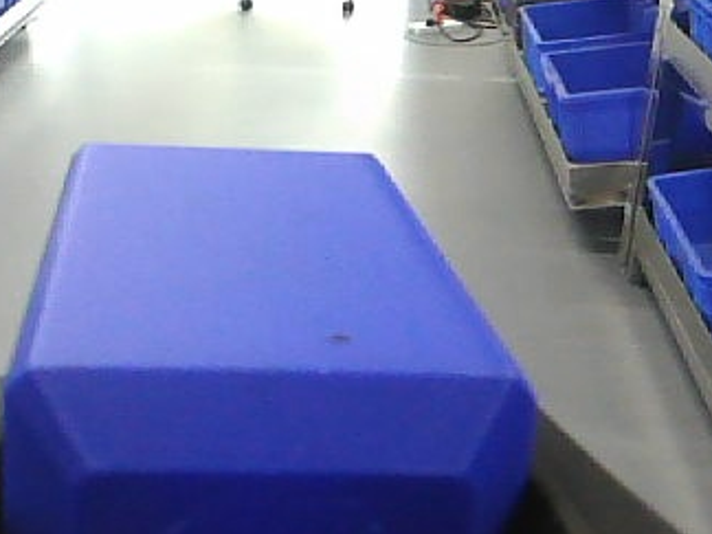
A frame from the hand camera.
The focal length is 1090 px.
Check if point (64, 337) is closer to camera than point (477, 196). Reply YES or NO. YES
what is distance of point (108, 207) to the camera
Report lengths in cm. 12.4
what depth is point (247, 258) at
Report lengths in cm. 11.2
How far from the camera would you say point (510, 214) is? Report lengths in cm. 276.6
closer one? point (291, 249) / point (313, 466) point (313, 466)
